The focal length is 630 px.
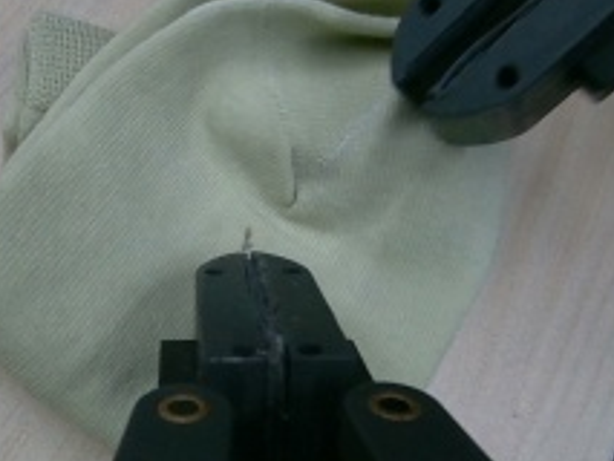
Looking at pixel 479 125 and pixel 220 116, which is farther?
pixel 220 116

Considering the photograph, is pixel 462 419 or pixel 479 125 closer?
pixel 479 125

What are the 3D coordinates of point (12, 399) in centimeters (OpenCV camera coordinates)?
(-5.2, 3.0, 10.2)

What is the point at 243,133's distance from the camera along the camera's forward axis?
0.386 ft

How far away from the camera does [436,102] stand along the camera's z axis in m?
0.10

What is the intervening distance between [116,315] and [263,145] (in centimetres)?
4.2

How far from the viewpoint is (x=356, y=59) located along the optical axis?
0.400ft

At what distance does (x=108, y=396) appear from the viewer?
0.315 ft

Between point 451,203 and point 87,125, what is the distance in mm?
66

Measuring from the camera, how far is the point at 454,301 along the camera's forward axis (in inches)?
4.61

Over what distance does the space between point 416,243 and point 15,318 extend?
0.07 metres

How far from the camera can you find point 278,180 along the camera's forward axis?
0.11 metres

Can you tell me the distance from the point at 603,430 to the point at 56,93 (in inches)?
4.90

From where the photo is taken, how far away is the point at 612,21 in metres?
0.09

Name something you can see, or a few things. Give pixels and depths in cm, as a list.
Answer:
- pale yellow-green knitted cloth [223, 162]: 11.2 cm

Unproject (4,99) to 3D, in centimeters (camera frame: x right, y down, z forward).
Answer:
(-6.2, -2.7, 12.1)

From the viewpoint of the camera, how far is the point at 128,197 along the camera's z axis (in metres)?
0.10

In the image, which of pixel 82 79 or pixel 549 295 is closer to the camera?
pixel 82 79
